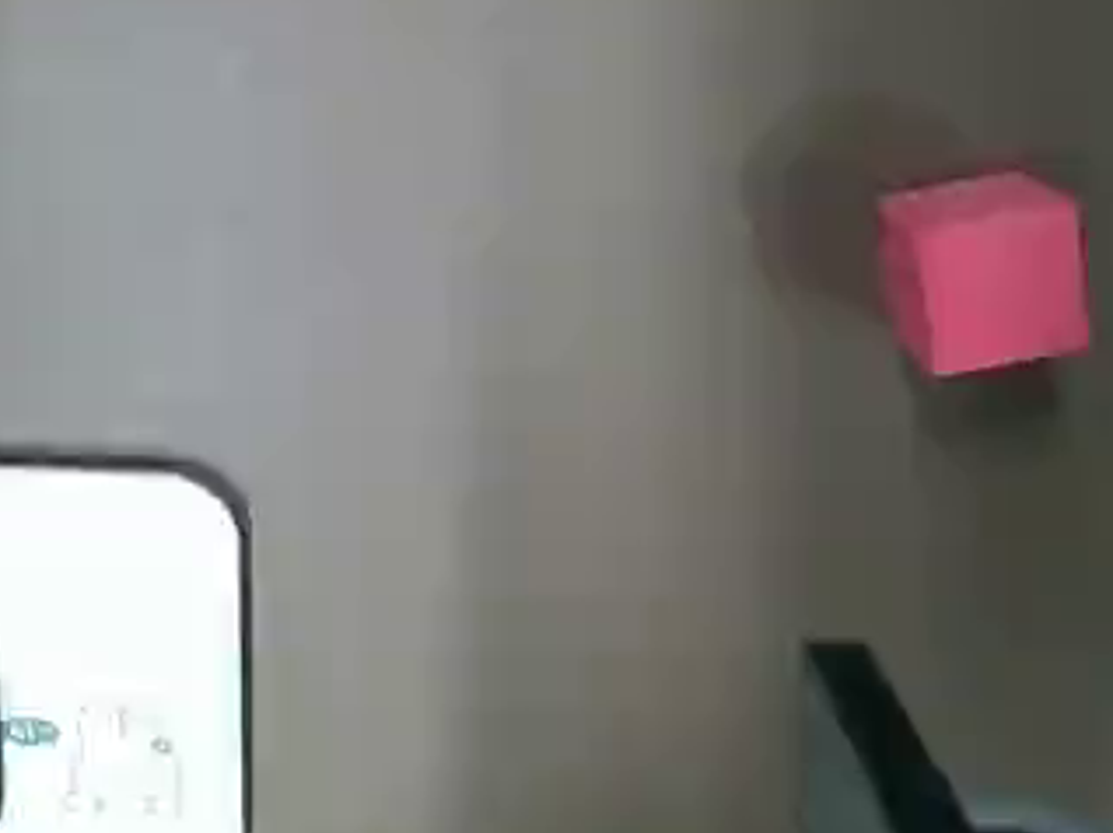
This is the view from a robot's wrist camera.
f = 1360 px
Q1. For a 10cm opening, is the red block narrow enough? (yes/no)
A1. yes

